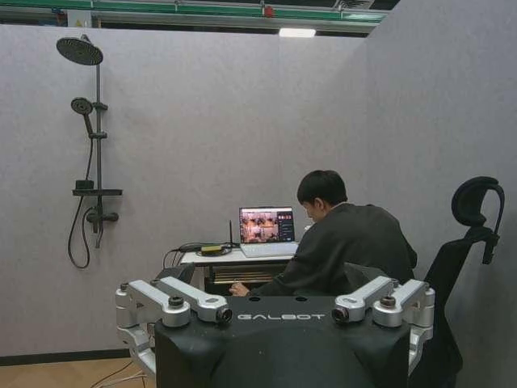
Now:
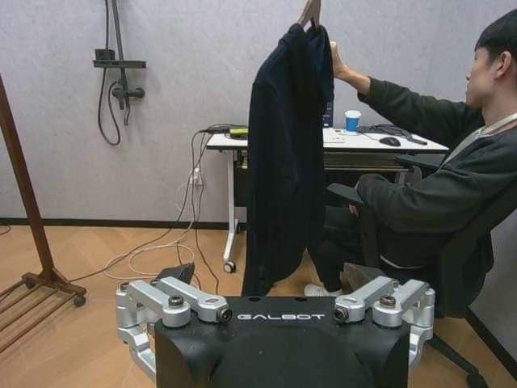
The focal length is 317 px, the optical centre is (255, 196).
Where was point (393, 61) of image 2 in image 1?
hidden
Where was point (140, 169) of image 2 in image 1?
[106, 292]
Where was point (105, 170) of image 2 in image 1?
[68, 296]
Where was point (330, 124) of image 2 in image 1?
[292, 238]
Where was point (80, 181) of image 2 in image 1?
[38, 309]
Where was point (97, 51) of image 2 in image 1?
[77, 182]
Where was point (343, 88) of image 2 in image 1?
[298, 208]
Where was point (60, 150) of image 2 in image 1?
[22, 277]
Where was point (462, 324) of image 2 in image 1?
out of view
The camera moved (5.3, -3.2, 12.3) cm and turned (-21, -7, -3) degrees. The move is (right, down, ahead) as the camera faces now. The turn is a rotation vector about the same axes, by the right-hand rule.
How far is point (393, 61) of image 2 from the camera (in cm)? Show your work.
Match in image 1: hidden, so can't triangulate
Estimated depth: about 184.7 cm
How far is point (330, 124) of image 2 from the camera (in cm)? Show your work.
Match in image 1: (292, 238)
Lens distortion: small
Without the rotation = (292, 238) rotated by (21, 7, 3) degrees = (334, 123)
Disparity in x = 334 - 330 = 4 px, too small to triangulate
Estimated depth: about 179.5 cm
